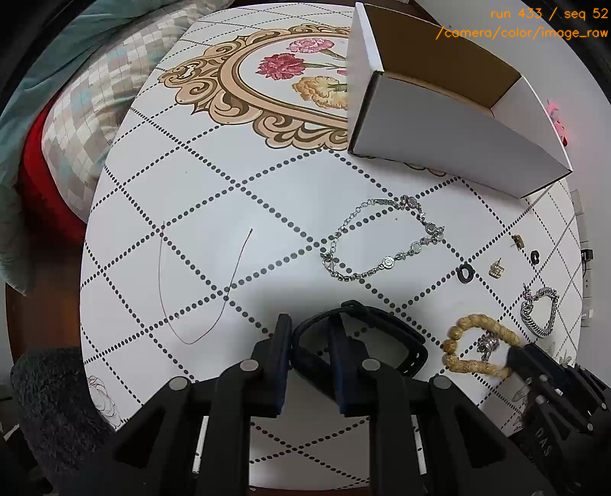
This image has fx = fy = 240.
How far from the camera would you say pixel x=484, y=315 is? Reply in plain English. The depth is 13.4 cm.
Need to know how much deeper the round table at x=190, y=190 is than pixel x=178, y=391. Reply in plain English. The round table at x=190, y=190 is farther by 7.9 cm.
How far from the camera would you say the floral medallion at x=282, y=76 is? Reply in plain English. About 15.7 cm from the camera.
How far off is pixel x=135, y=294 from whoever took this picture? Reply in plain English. Depth: 12.8 cm.
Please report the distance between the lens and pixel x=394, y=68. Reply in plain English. Roughly 16.0 cm from the viewpoint.
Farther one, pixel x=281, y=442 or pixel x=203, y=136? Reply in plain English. Pixel x=203, y=136 is further away.
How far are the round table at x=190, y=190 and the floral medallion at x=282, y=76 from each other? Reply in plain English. About 12.8 cm apart.
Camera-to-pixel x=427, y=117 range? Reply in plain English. The camera is 10.3 cm from pixel x=427, y=117.
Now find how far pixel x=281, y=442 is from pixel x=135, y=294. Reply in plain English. 14.0 cm
